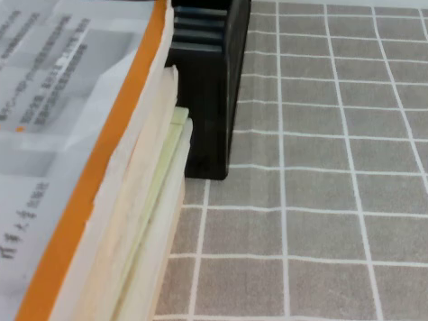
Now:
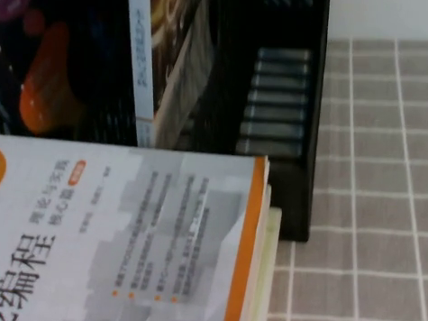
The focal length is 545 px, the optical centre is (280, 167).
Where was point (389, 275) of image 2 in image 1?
[324, 209]
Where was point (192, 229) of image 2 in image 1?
[59, 63]
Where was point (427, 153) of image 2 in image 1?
[362, 100]
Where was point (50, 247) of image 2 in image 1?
out of view
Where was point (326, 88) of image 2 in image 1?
[251, 42]
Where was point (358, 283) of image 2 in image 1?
[286, 220]
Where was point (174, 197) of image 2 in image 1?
[38, 33]
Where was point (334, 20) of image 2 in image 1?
out of view
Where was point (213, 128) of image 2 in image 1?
hidden
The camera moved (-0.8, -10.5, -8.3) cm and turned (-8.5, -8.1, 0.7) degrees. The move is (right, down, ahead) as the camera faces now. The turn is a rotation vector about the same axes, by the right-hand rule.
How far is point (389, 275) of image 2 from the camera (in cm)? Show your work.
Match in image 1: (324, 209)
Lens distortion: small
Corrected for the turn = (324, 209) rotated by (8.5, 8.1, -0.7) degrees = (403, 127)
Disparity in y = 127 − 275 = -148 px
Pixels from centre = 127 − 167 = -40 px
Depth = (focal length × move down − pixels from centre × move ahead) ÷ disparity = (545 × (-10.5) − (-40) × (-8.3)) ÷ (-148) = (-5722.5 − 332) ÷ (-148) = -6054.5 ÷ (-148) = 40.9 cm
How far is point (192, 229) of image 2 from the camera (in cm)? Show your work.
Match in image 1: (59, 63)
Lens distortion: small
Corrected for the turn = (59, 63) rotated by (8.5, 8.1, -0.7) degrees = (136, -15)
Disparity in y = -15 − 229 = -244 px
Pixels from centre = -15 − 167 = -182 px
Depth = (focal length × move down − pixels from centre × move ahead) ÷ disparity = (545 × (-10.5) − (-182) × (-8.3)) ÷ (-244) = (-5722.5 − 1510.6) ÷ (-244) = -7233.1 ÷ (-244) = 29.6 cm
